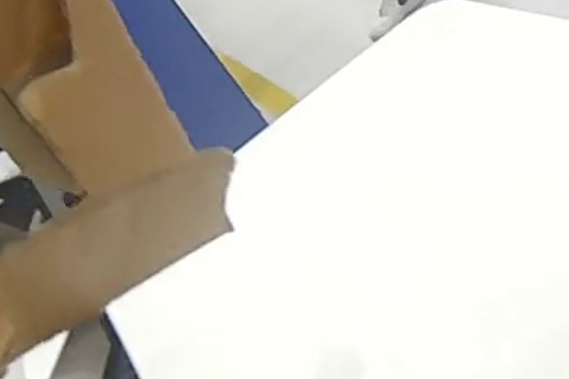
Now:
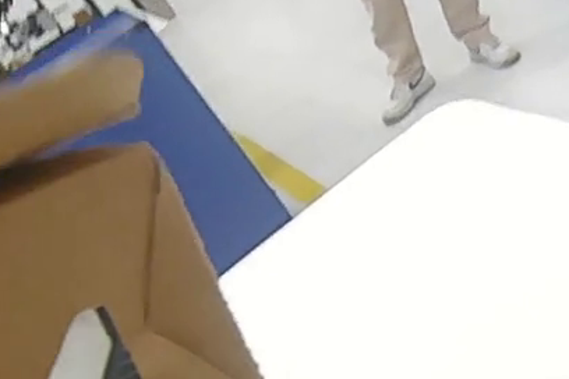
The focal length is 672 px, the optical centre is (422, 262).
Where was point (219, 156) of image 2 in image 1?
[201, 71]
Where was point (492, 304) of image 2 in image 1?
[481, 198]
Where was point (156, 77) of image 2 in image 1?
out of view
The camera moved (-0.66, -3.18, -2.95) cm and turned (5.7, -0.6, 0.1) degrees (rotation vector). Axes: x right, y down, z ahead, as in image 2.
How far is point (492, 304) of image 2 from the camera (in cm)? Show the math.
Same point in image 1: (481, 198)
Lens distortion: small
With the camera's turn undone = (481, 198) rotated by (-5.7, 0.6, -0.1) degrees = (488, 265)
Parallax in y = 265 - 304 = -39 px
Pixels from centre = 265 - 262 = 3 px
Depth = (focal length · move down - pixels from centre · move ahead) / parallax = (672 · (-3.18) - 3 · (-2.95)) / (-39) = (-2136.96 - (-8.85)) / (-39) = -2128.11 / (-39) = 54.6 cm
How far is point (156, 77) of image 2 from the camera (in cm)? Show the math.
Same point in image 1: out of view, so can't triangulate
Depth by eye ≈ 147.0 cm
